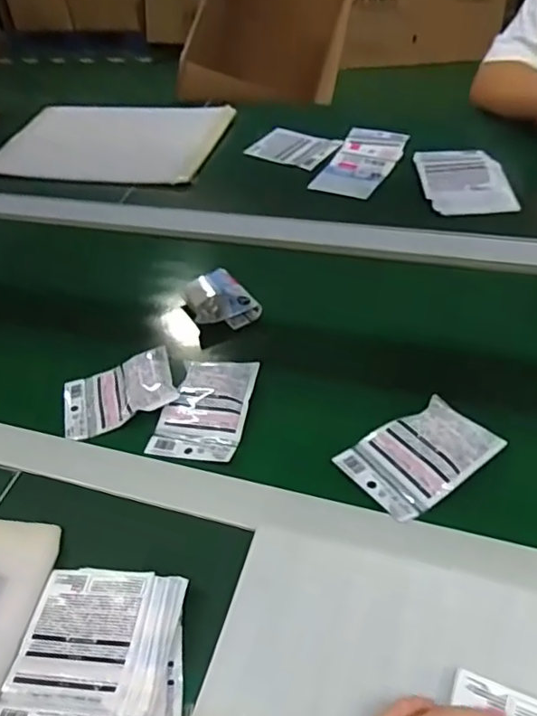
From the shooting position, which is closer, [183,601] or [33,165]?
[183,601]

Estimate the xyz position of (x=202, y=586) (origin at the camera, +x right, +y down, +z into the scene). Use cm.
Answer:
(-5.5, 19.2, 47.3)

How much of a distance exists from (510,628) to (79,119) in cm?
112.0

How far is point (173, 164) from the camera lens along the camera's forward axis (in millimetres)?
1324

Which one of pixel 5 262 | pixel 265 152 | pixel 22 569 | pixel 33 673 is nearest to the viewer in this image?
pixel 33 673

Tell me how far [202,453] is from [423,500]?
0.22 metres

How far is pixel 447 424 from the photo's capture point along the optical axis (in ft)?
1.88

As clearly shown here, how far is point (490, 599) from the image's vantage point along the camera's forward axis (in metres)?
0.45

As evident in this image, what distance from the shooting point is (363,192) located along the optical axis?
929 millimetres

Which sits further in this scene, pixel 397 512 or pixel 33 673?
pixel 397 512

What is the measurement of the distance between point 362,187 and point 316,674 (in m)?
0.72

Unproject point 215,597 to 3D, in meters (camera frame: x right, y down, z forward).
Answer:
(-0.044, 0.199, 0.468)

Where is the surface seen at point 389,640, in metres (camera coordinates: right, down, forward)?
(0.092, 0.215, 0.431)

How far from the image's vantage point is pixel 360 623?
440 millimetres

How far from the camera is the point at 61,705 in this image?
1.279 ft

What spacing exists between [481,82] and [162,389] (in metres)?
0.83

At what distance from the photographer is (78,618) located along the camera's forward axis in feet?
1.47

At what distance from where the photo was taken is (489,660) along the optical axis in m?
0.42

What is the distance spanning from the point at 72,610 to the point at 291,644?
18.1 cm

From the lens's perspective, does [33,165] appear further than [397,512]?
Yes

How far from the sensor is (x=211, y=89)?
1206mm

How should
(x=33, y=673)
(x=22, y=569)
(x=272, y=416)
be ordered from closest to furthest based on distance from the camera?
(x=33, y=673)
(x=22, y=569)
(x=272, y=416)

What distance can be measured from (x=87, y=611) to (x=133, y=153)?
3.368 ft
